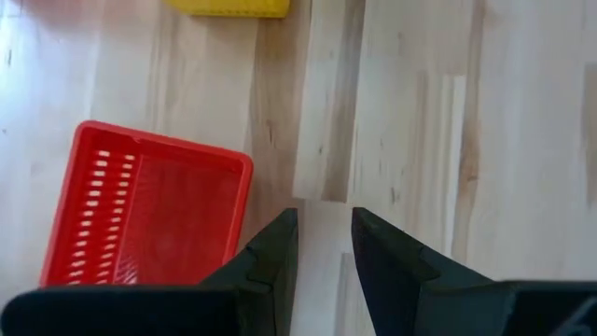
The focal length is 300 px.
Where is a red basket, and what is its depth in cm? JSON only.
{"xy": [147, 220], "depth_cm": 24.5}
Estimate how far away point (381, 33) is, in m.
0.250
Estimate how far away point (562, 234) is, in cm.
24.1
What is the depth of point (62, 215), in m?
0.186
